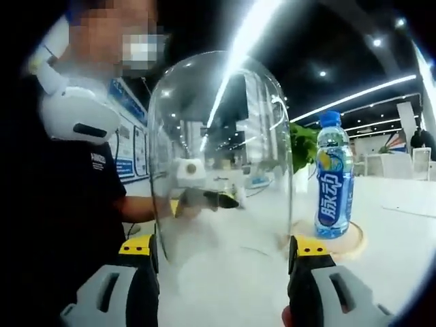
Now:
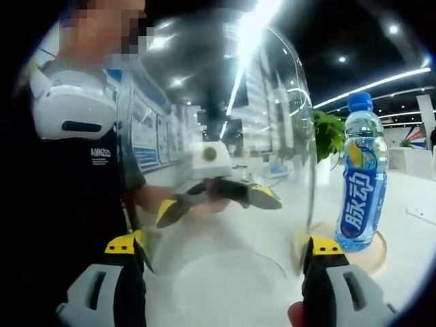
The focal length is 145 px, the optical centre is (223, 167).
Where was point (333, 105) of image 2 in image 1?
[313, 118]
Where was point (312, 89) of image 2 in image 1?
[292, 103]
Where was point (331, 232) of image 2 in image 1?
[311, 226]
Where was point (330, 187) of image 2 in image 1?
[309, 193]
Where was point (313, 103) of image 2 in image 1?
[292, 117]
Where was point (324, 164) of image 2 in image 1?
[302, 173]
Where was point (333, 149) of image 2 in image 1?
[310, 159]
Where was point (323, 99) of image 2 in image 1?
[303, 112]
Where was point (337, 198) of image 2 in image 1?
[315, 202]
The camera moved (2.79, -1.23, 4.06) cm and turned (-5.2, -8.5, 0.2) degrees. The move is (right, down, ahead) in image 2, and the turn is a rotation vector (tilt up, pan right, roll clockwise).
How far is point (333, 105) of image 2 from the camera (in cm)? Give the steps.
Match in image 1: (313, 118)
Lens distortion: too large to triangulate
Estimated depth ≈ 347.3 cm
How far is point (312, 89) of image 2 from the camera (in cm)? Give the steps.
Match in image 1: (292, 103)
Lens distortion: too large to triangulate
Estimated depth ≈ 301.1 cm
